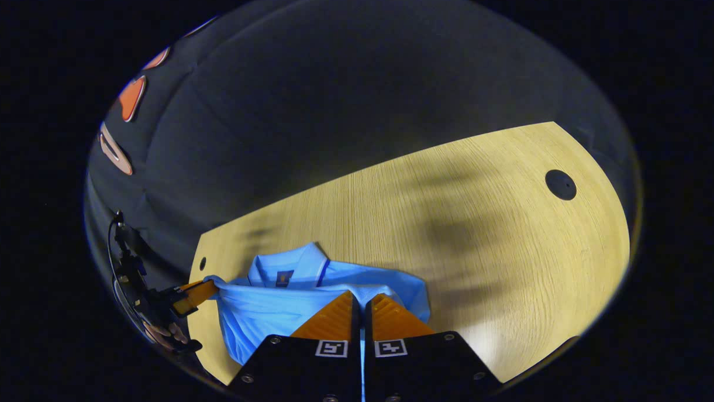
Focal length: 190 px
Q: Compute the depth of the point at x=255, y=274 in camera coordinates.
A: 25.1 centimetres
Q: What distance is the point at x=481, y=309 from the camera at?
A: 11.7 centimetres
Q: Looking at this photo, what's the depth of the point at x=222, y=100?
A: 14.0 centimetres
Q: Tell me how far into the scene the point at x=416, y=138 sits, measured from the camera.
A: 23.6 centimetres
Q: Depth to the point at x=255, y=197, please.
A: 33.6 centimetres
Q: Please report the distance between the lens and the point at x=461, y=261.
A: 15.7 centimetres
